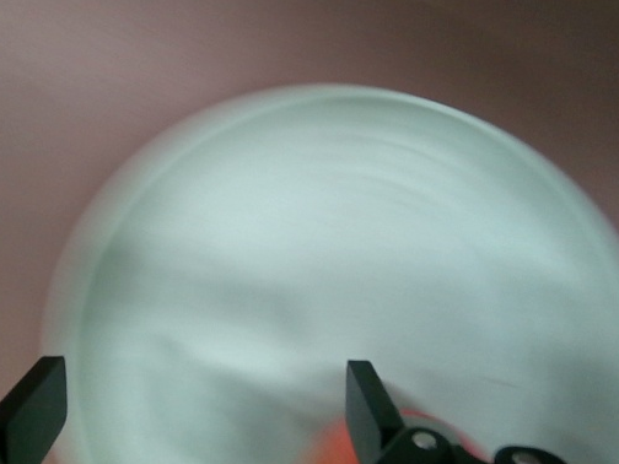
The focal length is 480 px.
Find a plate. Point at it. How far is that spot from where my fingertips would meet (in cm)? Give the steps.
Where the fingertips would meet: pixel (210, 370), depth ≈ 16.4 cm
Plate: pixel (302, 231), depth ≈ 20.7 cm
Ahead = object depth - fingertip depth = 20.7 - 16.4 = 4.3 cm
Right of the fingertips ≈ 3.7 cm
Down from the fingertips ≈ -4.5 cm
Straight-line distance = √(ahead² + right² + down²) = √(4.3² + 3.7² + (-4.5)²) = 7.2 cm
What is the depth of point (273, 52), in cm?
20.8
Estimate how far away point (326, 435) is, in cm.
20.8
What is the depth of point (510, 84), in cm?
19.8
